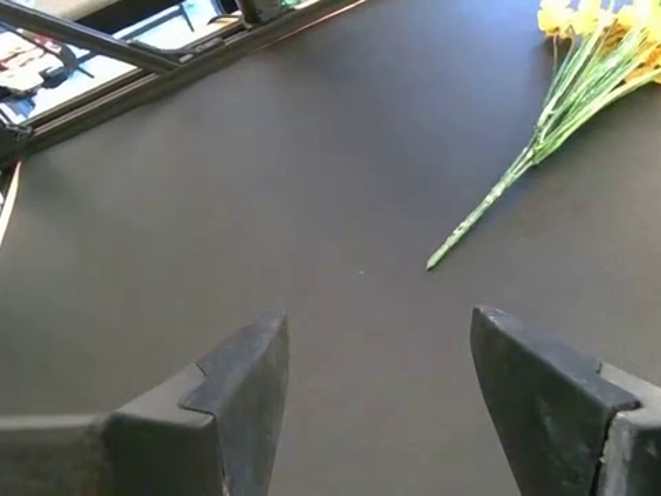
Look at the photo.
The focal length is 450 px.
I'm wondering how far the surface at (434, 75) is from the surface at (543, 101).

Approximately 107 mm

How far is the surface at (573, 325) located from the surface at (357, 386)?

Approximately 108 mm

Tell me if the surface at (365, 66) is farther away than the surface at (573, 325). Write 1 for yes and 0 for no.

1

